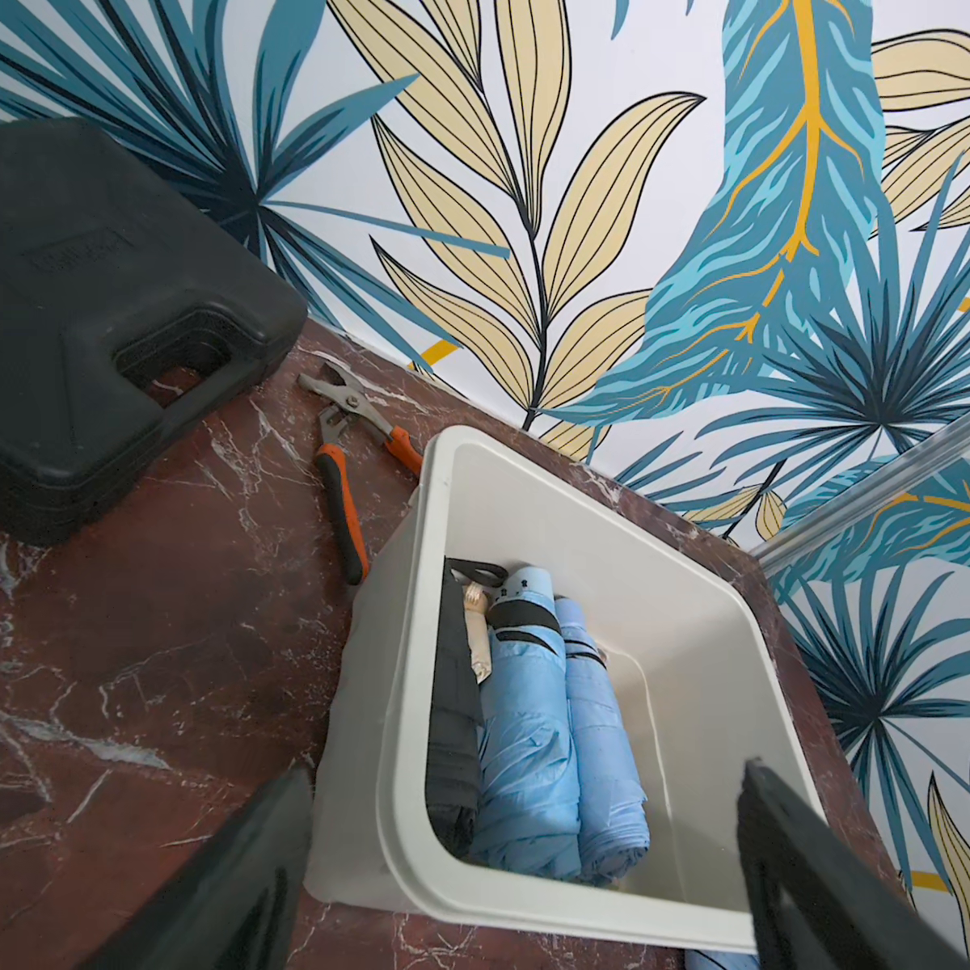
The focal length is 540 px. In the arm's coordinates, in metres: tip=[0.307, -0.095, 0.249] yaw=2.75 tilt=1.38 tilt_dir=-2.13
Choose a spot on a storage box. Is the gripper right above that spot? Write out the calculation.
Storage box: pixel (674, 628)
Spot straight below the gripper: below the image
Offset right in the image ≈ 0.274 m
Offset up in the image ≈ 0.220 m
Image right, in the arm's axes = (cos(yaw), sin(yaw)) = (cos(2.75), sin(2.75)) = (-0.924, 0.382)
Image up, in the arm's axes = (-sin(yaw), cos(yaw)) = (-0.382, -0.924)
Move = offset right * image right + offset up * image up = 0.274 * (-0.924, 0.382) + 0.220 * (-0.382, -0.924) = (-0.337, -0.099) m
New position = tip + move = (0.307, -0.095) + (-0.337, -0.099) = (-0.030, -0.194) m
Distance to move = sqrt((-0.337)^2 + (-0.099)^2) = 0.351 m
Lined up (within 0.02 m)? 0.351 >= 0.02, so no
